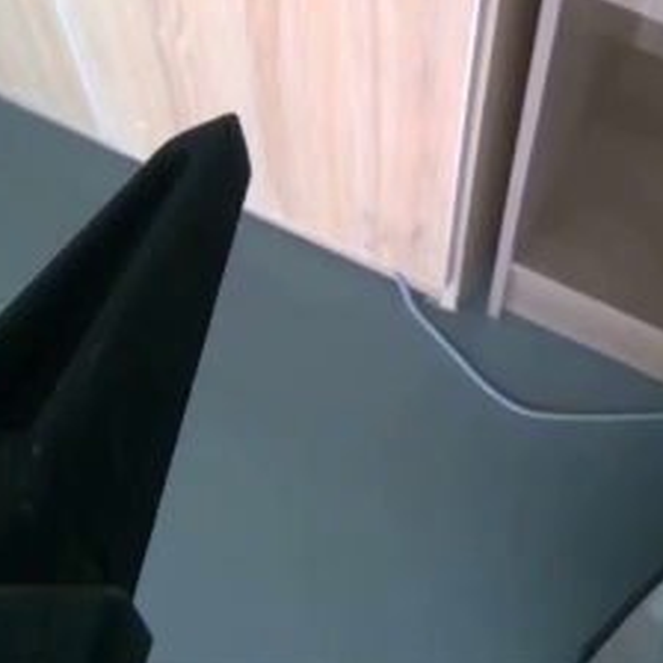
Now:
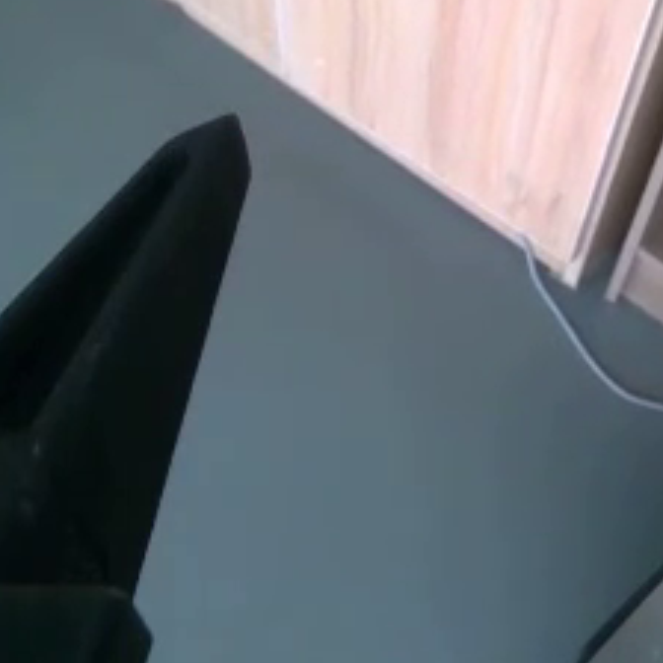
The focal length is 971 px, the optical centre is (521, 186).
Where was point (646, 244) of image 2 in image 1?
[518, 257]
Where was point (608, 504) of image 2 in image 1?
[523, 528]
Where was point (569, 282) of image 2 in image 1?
[448, 306]
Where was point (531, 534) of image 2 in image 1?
[450, 577]
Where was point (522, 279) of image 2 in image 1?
[399, 312]
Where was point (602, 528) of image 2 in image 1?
[521, 554]
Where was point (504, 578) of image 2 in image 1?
[430, 629]
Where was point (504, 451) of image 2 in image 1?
[409, 496]
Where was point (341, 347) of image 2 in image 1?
[219, 422]
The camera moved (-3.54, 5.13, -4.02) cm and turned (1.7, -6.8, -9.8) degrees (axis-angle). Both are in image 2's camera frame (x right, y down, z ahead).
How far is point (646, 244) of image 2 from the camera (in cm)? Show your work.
Same point in image 1: (518, 257)
Lens distortion: small
With the camera's turn undone = (518, 257) rotated by (-1.7, 6.8, 9.8) degrees = (619, 295)
Parallax in y = 295 - 244 = 51 px
Pixels from centre = 295 - 186 = 109 px
Depth = (focal length · move down - pixels from centre · move ahead) / parallax = (971 · 5.13 - 109 · (-4.02)) / 51 = (4981.23 - (-438.18)) / 51 = 5419.41 / 51 = 106.3 cm
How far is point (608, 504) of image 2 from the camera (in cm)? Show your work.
Same point in image 1: (523, 528)
Lens distortion: small
With the camera's turn undone = (523, 528) rotated by (-1.7, 6.8, 9.8) degrees = (577, 567)
Parallax in y = 567 - 504 = 63 px
Pixels from centre = 567 - 186 = 381 px
Depth = (focal length · move down - pixels from centre · move ahead) / parallax = (971 · 5.13 - 381 · (-4.02)) / 63 = (4981.23 - (-1531.62)) / 63 = 6512.85 / 63 = 103.4 cm
